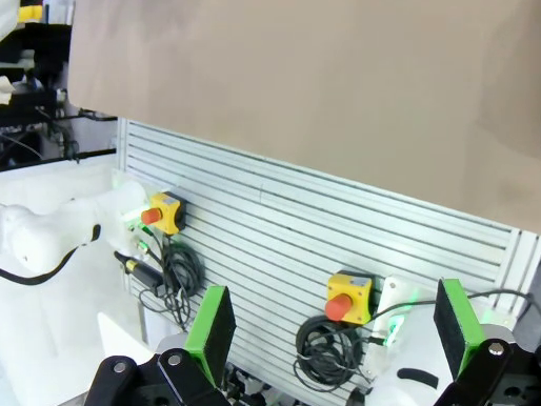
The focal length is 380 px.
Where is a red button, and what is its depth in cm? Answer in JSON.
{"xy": [339, 305], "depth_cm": 61.7}
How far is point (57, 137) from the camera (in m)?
2.58
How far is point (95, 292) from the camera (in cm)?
117.9
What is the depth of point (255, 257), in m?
0.81
